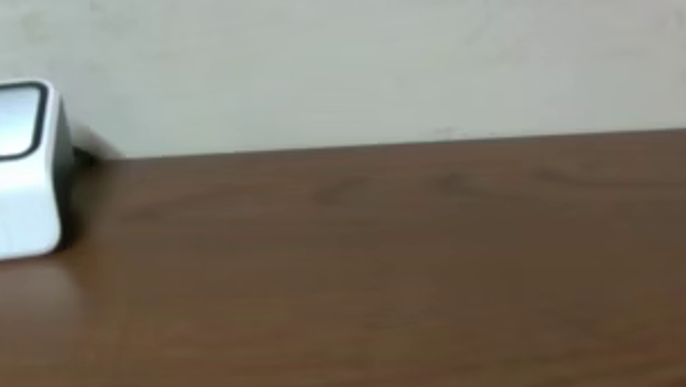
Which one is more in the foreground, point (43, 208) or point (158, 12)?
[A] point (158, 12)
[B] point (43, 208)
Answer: B
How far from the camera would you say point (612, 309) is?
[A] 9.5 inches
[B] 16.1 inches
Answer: B
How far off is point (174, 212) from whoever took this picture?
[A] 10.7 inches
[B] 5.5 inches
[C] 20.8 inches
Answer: C
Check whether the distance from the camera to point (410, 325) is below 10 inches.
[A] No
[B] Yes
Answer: A
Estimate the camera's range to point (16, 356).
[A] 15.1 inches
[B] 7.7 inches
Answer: A
